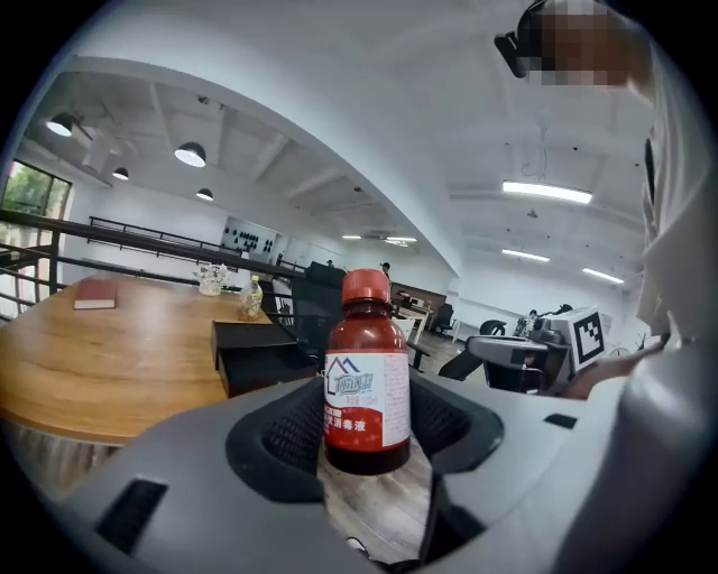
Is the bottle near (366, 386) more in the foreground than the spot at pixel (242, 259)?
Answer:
yes
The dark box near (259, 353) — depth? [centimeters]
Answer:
approx. 42.3 centimeters
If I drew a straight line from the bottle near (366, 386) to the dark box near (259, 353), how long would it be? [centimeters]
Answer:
approx. 47.0 centimeters
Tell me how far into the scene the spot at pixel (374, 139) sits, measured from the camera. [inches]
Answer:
approx. 64.3 inches
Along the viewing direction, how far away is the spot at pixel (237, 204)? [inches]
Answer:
approx. 190.5 inches
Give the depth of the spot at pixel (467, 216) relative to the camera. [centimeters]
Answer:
approx. 367.1 centimeters
